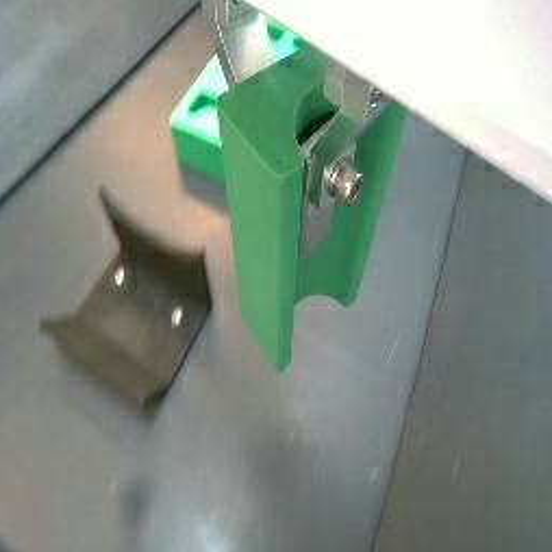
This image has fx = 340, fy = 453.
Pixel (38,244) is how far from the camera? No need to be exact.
15 inches
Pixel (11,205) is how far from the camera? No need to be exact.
16 inches
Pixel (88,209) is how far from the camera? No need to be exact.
16 inches
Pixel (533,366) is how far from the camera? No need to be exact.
10 inches
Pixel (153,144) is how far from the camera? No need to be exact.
18 inches
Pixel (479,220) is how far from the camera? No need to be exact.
15 inches
